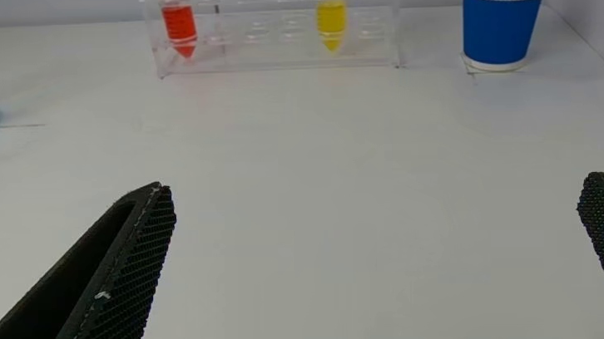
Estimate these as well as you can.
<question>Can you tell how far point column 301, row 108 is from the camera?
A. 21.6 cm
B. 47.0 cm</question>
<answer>B</answer>
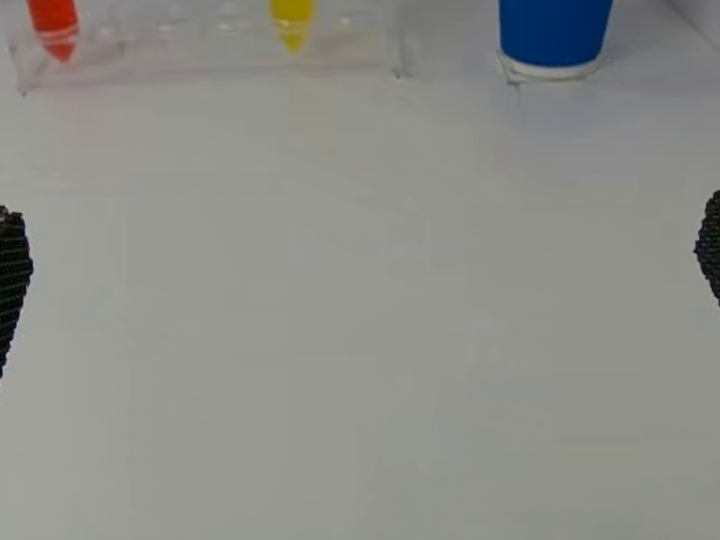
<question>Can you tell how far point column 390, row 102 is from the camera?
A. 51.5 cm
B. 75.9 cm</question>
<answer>A</answer>
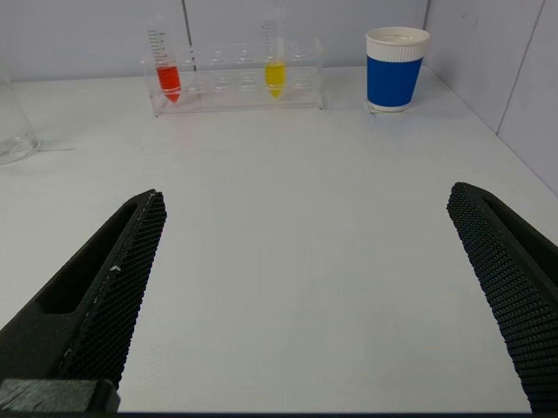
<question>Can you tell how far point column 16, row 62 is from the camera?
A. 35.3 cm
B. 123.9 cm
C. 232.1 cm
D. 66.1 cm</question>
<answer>D</answer>
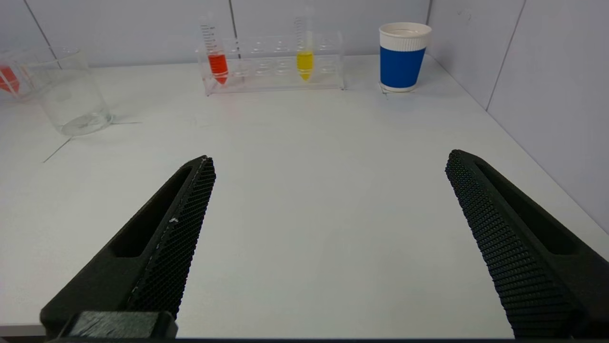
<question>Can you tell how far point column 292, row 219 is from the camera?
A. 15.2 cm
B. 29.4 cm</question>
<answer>B</answer>
